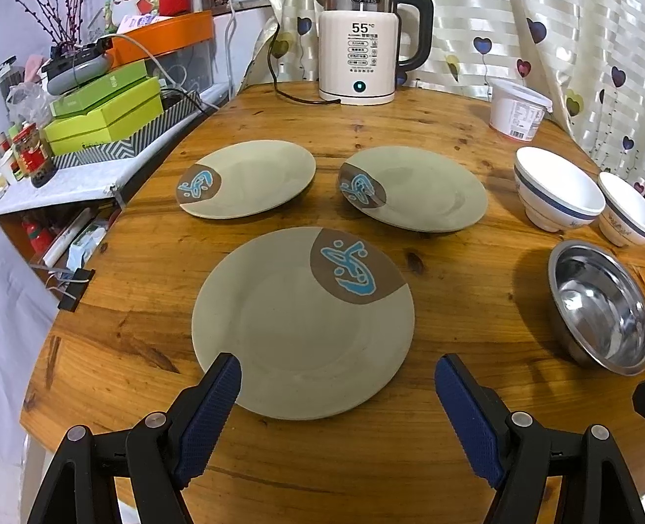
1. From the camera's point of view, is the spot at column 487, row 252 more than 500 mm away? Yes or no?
no
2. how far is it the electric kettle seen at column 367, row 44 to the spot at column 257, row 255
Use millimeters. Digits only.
407
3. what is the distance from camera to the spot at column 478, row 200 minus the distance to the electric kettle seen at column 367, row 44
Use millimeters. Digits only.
-135
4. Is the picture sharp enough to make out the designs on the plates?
Yes, the image is clear and the blue designs on the plates are easy to see.
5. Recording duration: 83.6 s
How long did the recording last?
83.6 seconds
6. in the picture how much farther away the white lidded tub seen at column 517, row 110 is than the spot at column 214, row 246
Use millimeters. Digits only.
115
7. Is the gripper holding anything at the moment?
No, its jaws are open and empty.
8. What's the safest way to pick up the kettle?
By its dark handle
